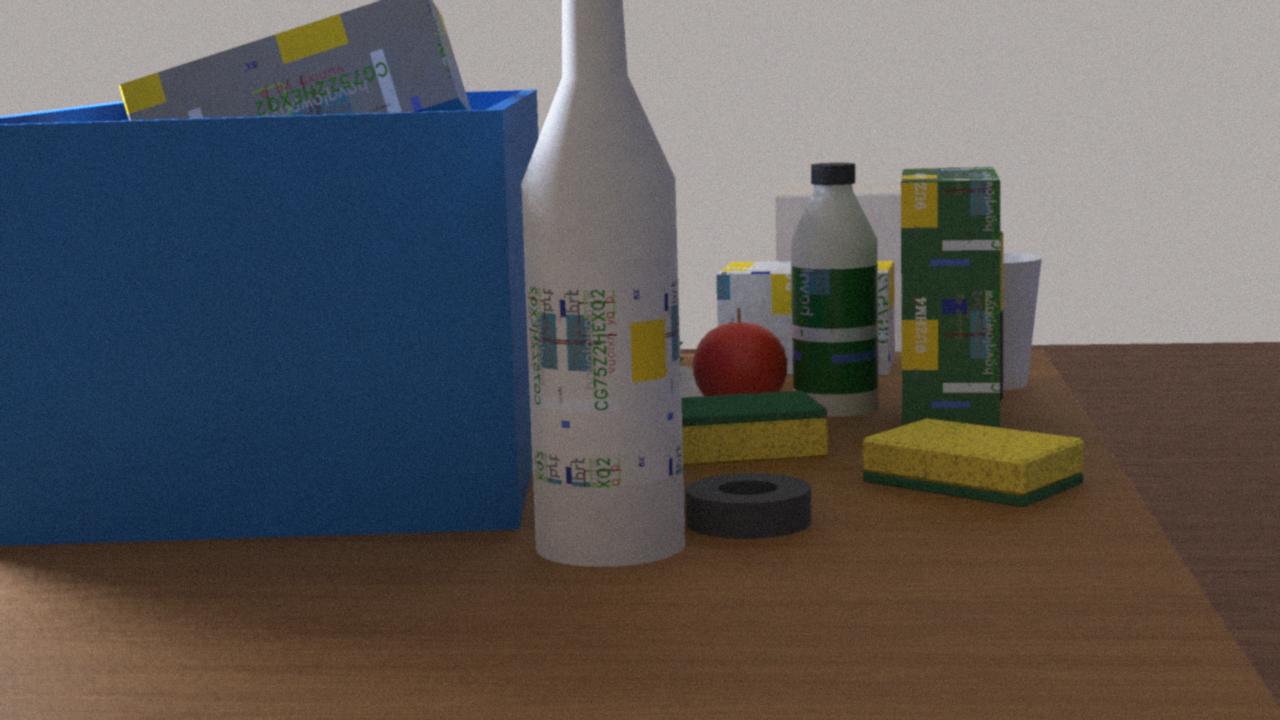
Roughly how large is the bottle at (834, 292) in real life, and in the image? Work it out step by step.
Physical size ≈ 16.9 cm
Edge pixels: (833, 163), (835, 416)
Size in pixels = √((835 - 833)² + (416 - 163)²) = 253 px
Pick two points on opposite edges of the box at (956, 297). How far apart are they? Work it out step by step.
Physical size ≈ 5.8 cm
Edge pixels: (901, 297), (999, 297)
Size in pixels = 999 - 901 = 98 px
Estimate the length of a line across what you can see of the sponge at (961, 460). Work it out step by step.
Physical size ≈ 12.3 cm
Edge pixels: (863, 448), (1082, 476)
Size in pixels = √((1082 - 863)² + (476 - 448)²) = 221 px
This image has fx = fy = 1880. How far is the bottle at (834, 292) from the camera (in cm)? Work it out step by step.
Depth = focal length · physical size / size in pixels = 1880 · 16.9 / 253 = 125.6 cm
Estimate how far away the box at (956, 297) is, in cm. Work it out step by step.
Depth = focal length · physical size / size in pixels = 1880 · 5.8 / 98 = 111.3 cm
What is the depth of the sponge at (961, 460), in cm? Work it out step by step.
Depth = focal length · physical size / size in pixels = 1880 · 12.3 / 221 = 104.6 cm
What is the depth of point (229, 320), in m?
0.971
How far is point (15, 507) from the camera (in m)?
0.987
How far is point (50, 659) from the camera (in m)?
0.803
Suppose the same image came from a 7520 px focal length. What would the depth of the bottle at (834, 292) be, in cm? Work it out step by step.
Depth = focal length · physical size / size in pixels = 7520 · 16.9 / 253 = 502.3 cm
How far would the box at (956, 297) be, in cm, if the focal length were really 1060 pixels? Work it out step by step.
Depth = focal length · physical size / size in pixels = 1060 · 5.8 / 98 = 62.7 cm
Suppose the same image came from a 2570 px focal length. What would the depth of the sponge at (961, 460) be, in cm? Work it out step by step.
Depth = focal length · physical size / size in pixels = 2570 · 12.3 / 221 = 143.0 cm
